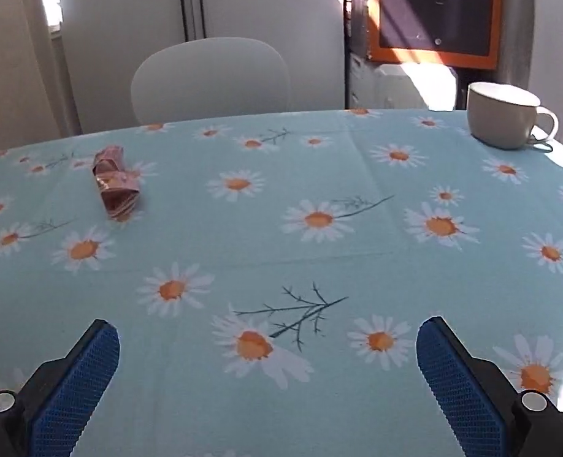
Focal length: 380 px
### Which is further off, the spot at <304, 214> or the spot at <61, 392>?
the spot at <304, 214>

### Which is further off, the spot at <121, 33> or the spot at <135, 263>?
the spot at <121, 33>

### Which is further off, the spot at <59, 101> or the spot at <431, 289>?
the spot at <59, 101>

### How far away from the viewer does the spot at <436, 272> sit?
10.0 inches

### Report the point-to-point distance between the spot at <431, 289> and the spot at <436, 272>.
0.7 inches

